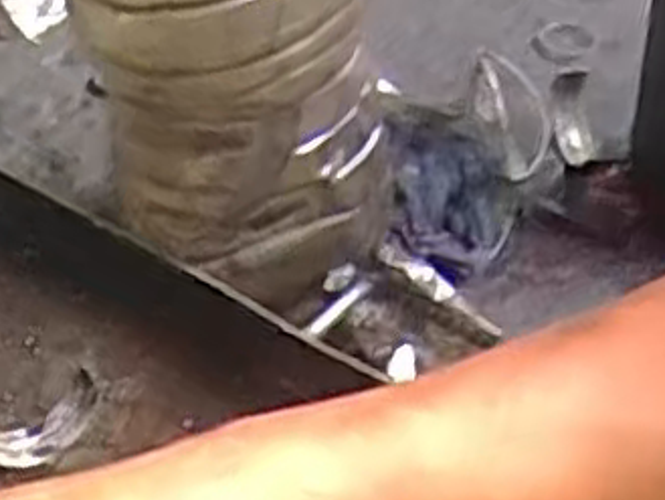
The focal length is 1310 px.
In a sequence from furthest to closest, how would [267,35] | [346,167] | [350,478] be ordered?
[346,167]
[267,35]
[350,478]

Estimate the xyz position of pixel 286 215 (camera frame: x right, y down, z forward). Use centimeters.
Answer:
(-2.6, -1.9, 72.0)

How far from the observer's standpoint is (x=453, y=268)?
0.789m

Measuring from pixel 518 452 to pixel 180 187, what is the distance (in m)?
0.394

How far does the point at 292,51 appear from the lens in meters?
0.641

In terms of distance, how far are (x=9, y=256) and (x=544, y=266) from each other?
1.067 ft

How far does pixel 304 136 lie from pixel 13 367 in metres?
0.208

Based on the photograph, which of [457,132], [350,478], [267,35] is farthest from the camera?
[457,132]

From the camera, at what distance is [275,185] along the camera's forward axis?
0.701 m

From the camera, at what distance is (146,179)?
0.712 meters

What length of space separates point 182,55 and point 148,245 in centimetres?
14.9

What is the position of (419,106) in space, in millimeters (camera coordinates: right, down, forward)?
(55, -92, 843)

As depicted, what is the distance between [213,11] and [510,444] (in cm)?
32.7

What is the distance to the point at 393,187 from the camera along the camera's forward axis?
789 mm

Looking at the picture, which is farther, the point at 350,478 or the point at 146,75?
the point at 146,75

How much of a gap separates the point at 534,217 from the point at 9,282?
1.071 feet

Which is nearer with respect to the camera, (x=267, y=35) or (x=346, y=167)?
(x=267, y=35)

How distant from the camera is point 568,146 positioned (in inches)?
34.75

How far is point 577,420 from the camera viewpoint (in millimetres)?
339

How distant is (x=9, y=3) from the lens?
102.9cm

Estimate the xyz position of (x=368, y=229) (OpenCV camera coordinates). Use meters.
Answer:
(0.020, -0.012, 0.754)

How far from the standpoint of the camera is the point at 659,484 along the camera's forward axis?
337mm

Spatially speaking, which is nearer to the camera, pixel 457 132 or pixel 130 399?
pixel 130 399
